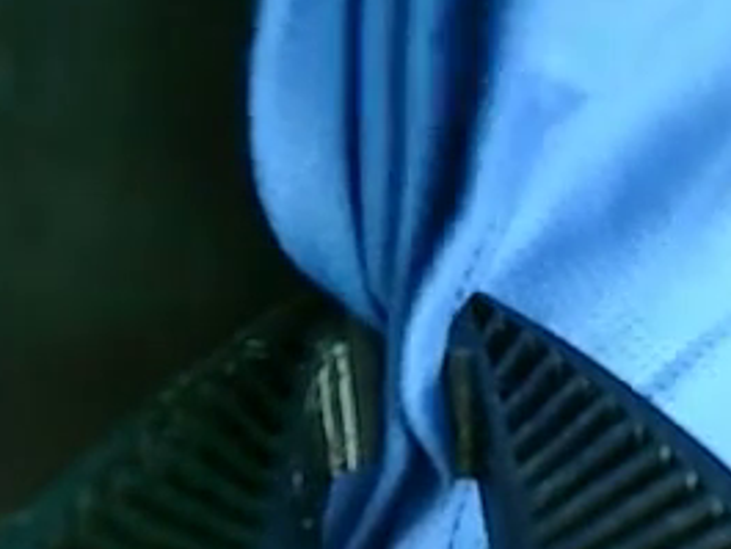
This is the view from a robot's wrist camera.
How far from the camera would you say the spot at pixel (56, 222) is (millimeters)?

137 mm

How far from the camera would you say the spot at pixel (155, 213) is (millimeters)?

137 mm

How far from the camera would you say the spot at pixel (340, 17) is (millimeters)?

117 mm

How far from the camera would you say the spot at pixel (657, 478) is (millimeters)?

100 mm

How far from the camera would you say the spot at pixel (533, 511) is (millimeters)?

100 mm

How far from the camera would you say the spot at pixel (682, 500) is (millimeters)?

97 mm

